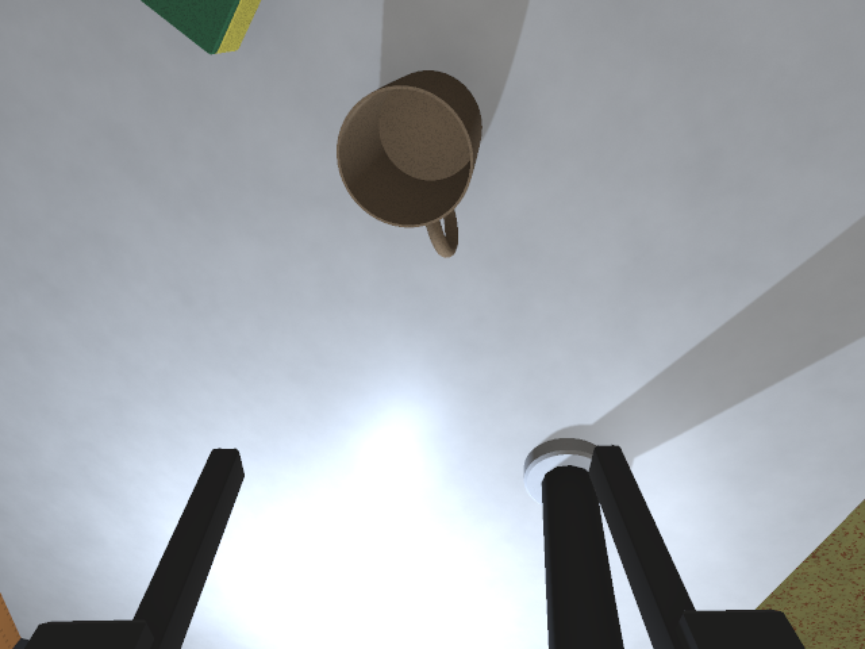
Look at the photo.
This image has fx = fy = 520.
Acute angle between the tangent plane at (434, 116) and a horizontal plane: 0 degrees
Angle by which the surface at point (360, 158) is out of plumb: 1 degree
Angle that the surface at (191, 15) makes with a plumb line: 90 degrees
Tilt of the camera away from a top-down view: 32 degrees
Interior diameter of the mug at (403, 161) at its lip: 7.8 centimeters
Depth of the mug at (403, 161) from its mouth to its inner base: 9.5 centimeters
